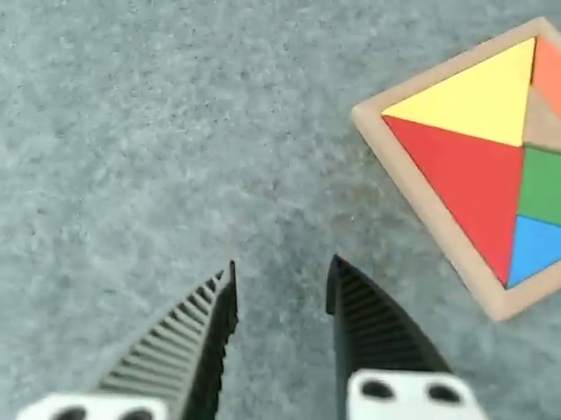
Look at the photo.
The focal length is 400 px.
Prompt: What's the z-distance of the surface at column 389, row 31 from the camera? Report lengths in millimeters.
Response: about 201 millimeters

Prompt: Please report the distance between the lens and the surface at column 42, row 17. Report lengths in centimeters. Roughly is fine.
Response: about 20 centimeters

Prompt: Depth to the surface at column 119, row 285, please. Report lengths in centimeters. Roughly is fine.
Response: about 17 centimeters

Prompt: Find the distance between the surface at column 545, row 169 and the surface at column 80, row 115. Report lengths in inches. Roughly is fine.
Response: about 8 inches

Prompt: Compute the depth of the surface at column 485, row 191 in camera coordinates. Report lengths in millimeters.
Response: about 172 millimeters

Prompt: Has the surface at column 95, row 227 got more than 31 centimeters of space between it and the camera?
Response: no

